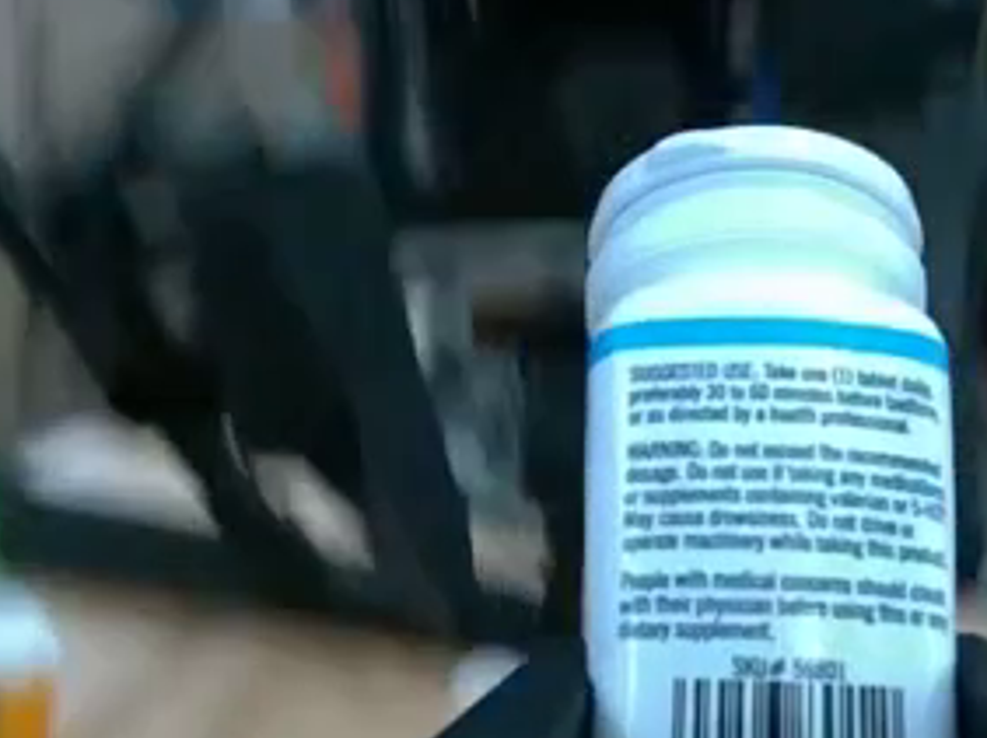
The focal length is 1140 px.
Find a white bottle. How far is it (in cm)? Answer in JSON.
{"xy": [768, 379], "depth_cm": 9.8}
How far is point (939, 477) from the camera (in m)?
0.100
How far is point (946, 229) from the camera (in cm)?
19.9
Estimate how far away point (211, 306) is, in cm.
18.7
